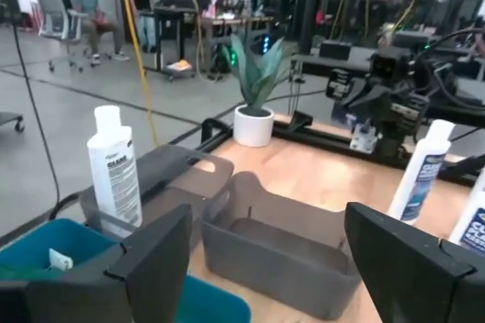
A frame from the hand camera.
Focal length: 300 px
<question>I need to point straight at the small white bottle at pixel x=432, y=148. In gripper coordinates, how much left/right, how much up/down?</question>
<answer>Right: 26.3 centimetres, down: 7.1 centimetres</answer>
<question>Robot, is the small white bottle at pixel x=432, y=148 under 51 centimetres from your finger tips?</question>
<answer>Yes</answer>
